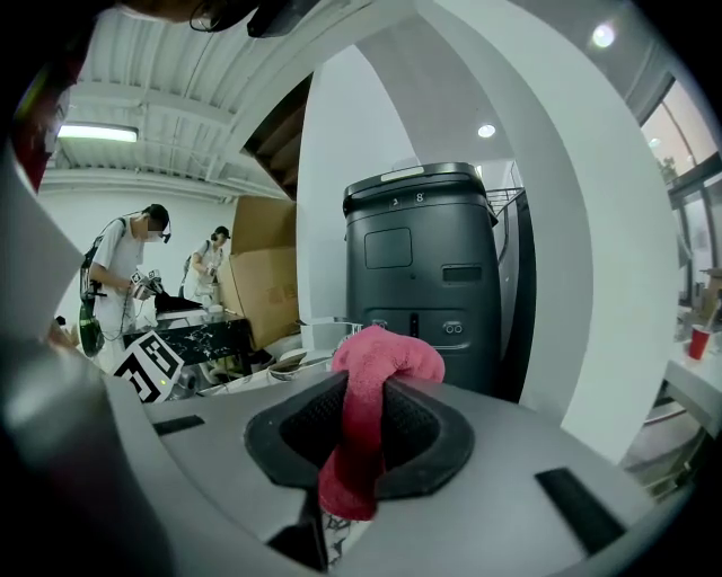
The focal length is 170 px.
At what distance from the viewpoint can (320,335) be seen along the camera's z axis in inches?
29.83

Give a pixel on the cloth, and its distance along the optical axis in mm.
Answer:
(389, 360), 100 mm

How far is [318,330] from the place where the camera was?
0.748 meters

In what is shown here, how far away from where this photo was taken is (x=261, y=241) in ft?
2.403

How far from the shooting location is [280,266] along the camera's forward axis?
84.0 cm

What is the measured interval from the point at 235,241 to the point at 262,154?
2.060m

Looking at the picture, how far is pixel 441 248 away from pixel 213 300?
4.215ft

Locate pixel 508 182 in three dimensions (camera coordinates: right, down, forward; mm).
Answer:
(4181, -3032, 3557)

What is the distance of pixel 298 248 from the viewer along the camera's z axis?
0.756 meters

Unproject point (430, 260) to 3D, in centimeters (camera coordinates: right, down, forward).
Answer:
(19.6, -7.6, 47.7)

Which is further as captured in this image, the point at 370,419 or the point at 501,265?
the point at 501,265

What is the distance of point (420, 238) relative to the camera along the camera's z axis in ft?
1.594

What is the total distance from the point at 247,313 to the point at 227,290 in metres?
0.241

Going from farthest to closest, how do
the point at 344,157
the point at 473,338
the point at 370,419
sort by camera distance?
the point at 344,157
the point at 473,338
the point at 370,419

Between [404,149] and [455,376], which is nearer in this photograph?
[455,376]

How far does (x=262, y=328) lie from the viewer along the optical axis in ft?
2.380

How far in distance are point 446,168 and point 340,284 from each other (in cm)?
66.4

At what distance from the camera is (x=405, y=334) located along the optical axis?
51.4 cm
